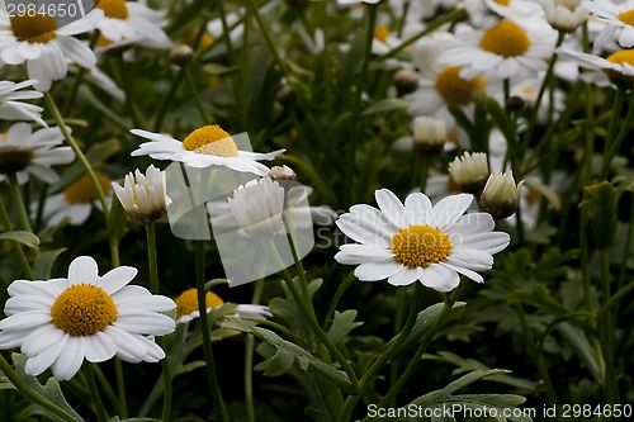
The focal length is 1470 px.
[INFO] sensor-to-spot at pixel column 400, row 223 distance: 349 mm
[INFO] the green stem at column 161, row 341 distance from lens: 372 mm
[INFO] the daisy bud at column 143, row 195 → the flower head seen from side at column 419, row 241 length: 65 mm
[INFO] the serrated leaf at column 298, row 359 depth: 339 mm
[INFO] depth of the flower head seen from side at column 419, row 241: 336 mm
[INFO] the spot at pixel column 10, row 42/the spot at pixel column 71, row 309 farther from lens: the spot at pixel column 10, row 42
